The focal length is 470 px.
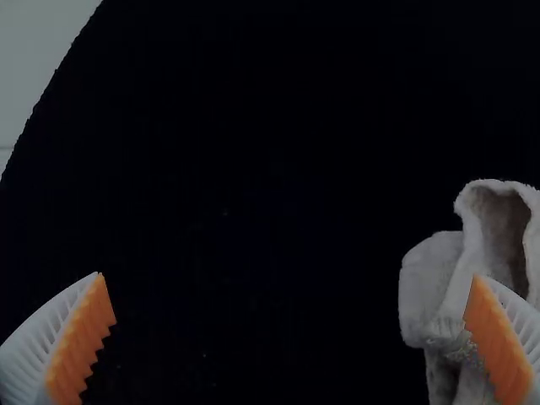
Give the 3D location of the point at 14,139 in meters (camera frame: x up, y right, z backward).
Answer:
(0.049, -0.193, -0.262)

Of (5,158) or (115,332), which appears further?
(5,158)

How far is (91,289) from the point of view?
0.104m

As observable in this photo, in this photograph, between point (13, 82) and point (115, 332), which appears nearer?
point (115, 332)

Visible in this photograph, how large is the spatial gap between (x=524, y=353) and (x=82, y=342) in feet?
0.320

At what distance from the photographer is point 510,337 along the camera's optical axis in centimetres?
8.4

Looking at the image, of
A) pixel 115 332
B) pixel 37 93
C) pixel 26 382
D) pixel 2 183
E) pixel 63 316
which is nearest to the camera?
pixel 26 382

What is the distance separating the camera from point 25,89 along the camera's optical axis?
28.8 cm

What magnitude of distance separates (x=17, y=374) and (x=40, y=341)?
0.011 meters

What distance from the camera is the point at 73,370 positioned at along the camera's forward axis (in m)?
0.088

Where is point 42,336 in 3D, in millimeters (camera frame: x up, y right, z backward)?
(-26, -53, -81)

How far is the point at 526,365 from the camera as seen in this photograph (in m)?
0.079

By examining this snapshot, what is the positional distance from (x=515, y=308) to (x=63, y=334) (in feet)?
0.329

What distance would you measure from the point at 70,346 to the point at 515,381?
0.095 meters

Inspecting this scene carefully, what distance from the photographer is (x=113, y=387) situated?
182mm

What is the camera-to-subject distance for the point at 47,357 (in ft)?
0.255

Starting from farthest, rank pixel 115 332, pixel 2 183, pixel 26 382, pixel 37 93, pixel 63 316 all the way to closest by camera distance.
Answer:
pixel 37 93 > pixel 2 183 > pixel 115 332 > pixel 63 316 > pixel 26 382

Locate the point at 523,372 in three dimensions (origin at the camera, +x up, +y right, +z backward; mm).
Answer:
(-33, 47, -79)

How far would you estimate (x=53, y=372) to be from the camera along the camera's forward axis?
78 mm

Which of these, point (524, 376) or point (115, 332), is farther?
point (115, 332)

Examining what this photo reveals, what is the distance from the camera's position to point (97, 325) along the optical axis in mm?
105
